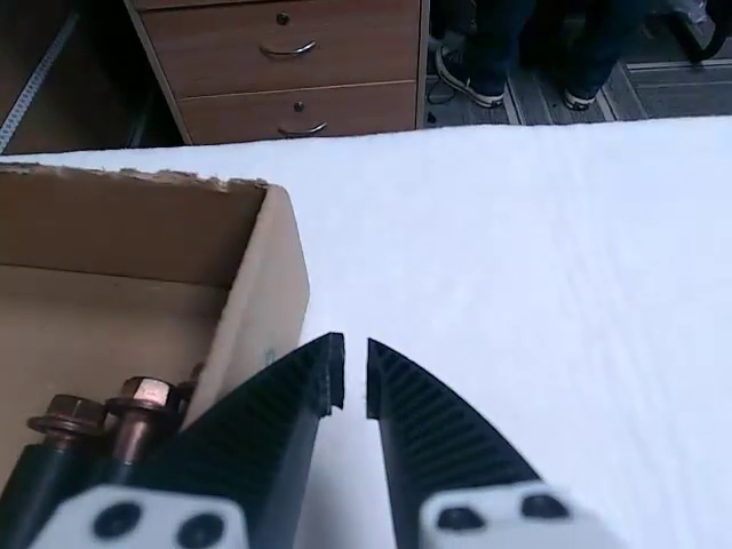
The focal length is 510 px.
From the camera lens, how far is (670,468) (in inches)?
5.41

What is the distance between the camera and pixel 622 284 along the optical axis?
0.170m

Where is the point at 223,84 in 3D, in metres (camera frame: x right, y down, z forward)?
(-0.305, -0.381, 1.032)

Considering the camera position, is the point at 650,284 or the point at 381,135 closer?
the point at 650,284

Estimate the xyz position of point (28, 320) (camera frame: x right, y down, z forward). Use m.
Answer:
(-0.114, 0.015, 0.169)

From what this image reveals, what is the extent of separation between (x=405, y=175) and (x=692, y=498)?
0.138m

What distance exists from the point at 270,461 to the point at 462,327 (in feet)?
0.294

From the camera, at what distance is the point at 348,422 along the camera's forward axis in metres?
0.149

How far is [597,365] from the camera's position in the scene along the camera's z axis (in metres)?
0.155

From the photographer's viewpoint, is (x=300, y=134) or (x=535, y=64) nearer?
(x=300, y=134)

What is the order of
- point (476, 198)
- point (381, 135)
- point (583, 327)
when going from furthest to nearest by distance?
1. point (381, 135)
2. point (476, 198)
3. point (583, 327)

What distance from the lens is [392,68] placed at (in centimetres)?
100.3

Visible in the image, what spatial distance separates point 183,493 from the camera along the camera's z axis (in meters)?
0.079

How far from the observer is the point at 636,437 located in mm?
142

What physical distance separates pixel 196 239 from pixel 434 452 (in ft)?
0.327

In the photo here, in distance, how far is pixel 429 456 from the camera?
9.1 cm

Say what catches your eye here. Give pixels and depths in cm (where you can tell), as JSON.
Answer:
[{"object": "box wall", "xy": [261, 287]}, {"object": "wooden drawer cabinet", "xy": [287, 58], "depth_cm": 98.8}]

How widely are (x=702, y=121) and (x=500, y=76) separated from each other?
1136mm
